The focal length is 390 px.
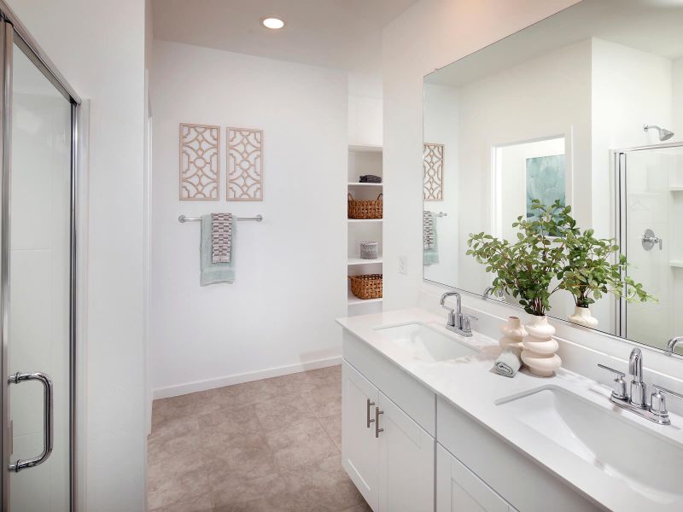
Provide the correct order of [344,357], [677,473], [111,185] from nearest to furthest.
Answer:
[677,473] < [111,185] < [344,357]

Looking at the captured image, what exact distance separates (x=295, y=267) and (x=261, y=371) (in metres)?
0.91

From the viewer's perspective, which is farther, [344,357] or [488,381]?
[344,357]

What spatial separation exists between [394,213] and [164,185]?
1688mm

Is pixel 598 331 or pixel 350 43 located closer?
pixel 598 331

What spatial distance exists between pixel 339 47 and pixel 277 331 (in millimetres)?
2288

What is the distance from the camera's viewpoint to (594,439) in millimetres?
1099

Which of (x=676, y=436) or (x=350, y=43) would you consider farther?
(x=350, y=43)

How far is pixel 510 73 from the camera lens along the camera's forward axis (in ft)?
5.32

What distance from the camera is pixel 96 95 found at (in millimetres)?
1446

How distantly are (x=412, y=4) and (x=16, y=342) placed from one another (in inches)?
93.4

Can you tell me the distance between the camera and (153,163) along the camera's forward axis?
2.80 m

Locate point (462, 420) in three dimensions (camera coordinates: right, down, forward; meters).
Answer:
(0.34, 0.47, 1.11)

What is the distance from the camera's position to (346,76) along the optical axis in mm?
3412

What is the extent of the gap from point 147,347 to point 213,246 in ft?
2.83

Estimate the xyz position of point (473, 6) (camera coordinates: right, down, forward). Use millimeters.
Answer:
(604, -1143, 1793)

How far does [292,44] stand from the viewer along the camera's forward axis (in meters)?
2.86

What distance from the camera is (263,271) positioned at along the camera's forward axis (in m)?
3.23

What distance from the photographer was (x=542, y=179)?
1.49m

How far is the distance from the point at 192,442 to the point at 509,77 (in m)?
2.58

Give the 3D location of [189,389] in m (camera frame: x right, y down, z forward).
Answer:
(-1.17, 1.03, 3.01)

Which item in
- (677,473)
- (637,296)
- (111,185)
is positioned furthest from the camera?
(111,185)

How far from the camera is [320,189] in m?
3.40
